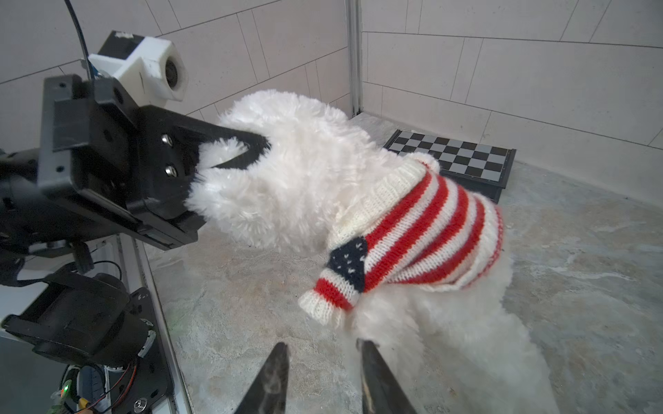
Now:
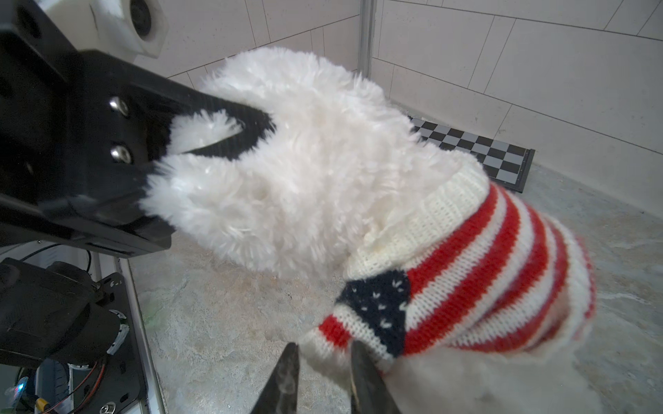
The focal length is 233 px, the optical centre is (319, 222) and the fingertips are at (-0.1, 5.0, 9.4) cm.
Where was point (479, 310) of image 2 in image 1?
[410, 255]
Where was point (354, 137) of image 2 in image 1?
[324, 148]
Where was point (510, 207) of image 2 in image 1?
[441, 189]
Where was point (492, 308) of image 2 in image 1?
[421, 254]
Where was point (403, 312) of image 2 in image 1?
[362, 262]
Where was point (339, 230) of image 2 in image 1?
[317, 212]
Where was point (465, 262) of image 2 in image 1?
[402, 226]
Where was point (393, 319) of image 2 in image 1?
[356, 267]
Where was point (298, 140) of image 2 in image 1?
[287, 154]
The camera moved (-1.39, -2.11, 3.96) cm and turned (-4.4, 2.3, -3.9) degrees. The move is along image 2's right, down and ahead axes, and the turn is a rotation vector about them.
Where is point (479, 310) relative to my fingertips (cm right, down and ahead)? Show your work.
Match in image 1: (410, 255)
Lens distortion: small
Without the rotation = (410, 255) rotated by (4.4, -2.3, 3.9) degrees = (397, 242)
Parallax in x = 397 - 479 = -82 px
Pixels from centre = 397 - 319 = 78 px
Depth = (focal length * move right - pixels from centre * move ahead) / parallax = (233 * (-1.39) - 78 * 3.96) / (-82) = (-323.87 - 308.88) / (-82) = -632.75 / (-82) = 7.7 cm
Right of the camera: about 5.3 cm
Down from the camera: about 2.7 cm
From the fingertips = (right, down, depth) - fingertips = (5.3, 2.7, 7.7) - (-0.1, 5.0, 9.4) = (5.4, -2.3, -1.7) cm
Between the fingers? no
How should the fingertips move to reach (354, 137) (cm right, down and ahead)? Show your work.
Match in image 1: (324, 148)
Lens distortion: small
Without the rotation = (324, 148) rotated by (4.4, -2.3, 3.9) degrees = (320, 128)
Parallax in x = 320 - 354 = -34 px
Pixels from centre = 320 - 319 = 1 px
Depth = (focal length * move right - pixels from centre * move ahead) / parallax = (233 * (-1.39) - 1 * 3.96) / (-34) = (-323.87 - 3.96) / (-34) = -327.83 / (-34) = 9.6 cm
Right of the camera: about 1.4 cm
Down from the camera: about -3.3 cm
From the fingertips = (right, down, depth) - fingertips = (1.4, -3.3, 9.6) - (-0.1, 5.0, 9.4) = (1.5, -8.3, 0.2) cm
Between the fingers? no
